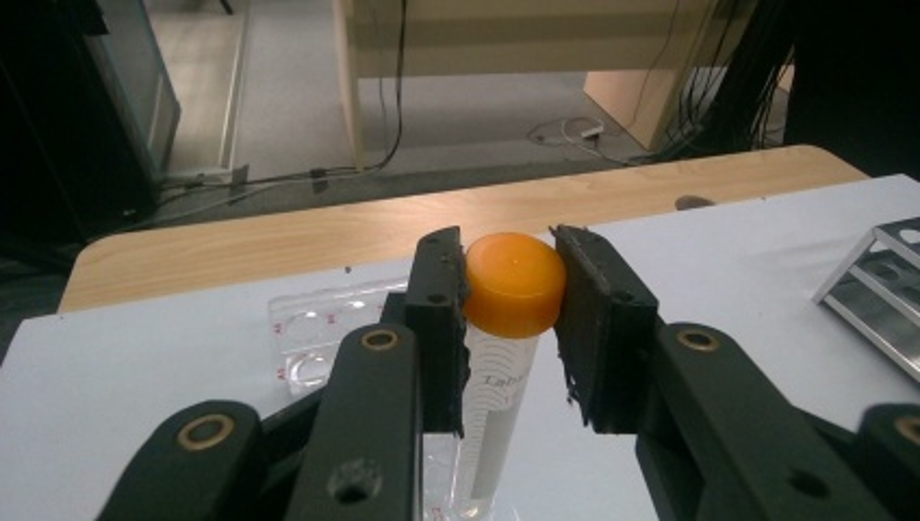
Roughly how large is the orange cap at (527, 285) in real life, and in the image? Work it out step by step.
Real size ≈ 1.9 cm
Edges: (470, 283), (563, 287)
Size in pixels = sqrt((563 - 470)^2 + (287 - 283)^2) = 93 px
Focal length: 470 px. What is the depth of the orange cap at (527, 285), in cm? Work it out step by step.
Distance from the camera = focal length * real size / size in pixels = 470 * 1.9 / 93 = 9.6 cm
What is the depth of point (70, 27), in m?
0.955
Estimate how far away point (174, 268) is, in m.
0.359
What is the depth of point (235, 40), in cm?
243.8
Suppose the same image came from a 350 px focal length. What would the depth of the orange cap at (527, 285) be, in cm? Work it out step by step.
Distance from the camera = focal length * real size / size in pixels = 350 * 1.9 / 93 = 7.2 cm
